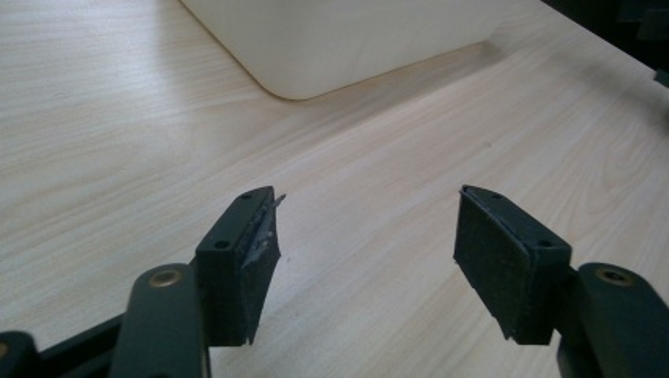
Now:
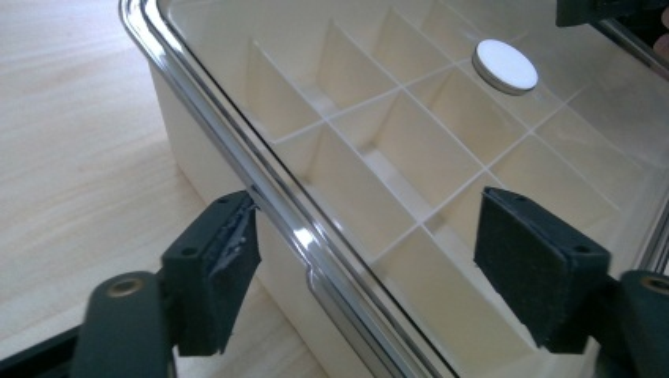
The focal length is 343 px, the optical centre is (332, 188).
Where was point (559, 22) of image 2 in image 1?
out of view
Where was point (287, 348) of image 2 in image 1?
[224, 63]
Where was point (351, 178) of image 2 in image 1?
out of view
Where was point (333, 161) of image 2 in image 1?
out of view
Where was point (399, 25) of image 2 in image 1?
out of view
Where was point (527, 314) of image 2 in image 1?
on the gripper
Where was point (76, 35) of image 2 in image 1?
out of view
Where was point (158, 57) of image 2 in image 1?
out of view
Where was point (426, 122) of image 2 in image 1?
out of view
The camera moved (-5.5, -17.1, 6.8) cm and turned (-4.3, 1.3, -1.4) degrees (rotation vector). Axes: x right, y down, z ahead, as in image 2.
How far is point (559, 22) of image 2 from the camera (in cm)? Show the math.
Match in image 1: out of view, so can't triangulate
Estimated depth: about 22.1 cm
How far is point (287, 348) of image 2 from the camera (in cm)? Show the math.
Match in image 1: (224, 63)
Lens distortion: small
Corrected for the turn = (224, 63) rotated by (4.3, -1.3, 1.4) degrees = (215, 29)
Shift in y = 29 - 348 = -319 px
Pixels from centre = 29 - 188 = -159 px
Depth = (focal length * move down - pixels from centre * move ahead) / shift = (343 * (-17.1) - (-159) * 6.8) / (-319) = (-5865.3 - (-1081.2)) / (-319) = -4784.1 / (-319) = 15.0 cm
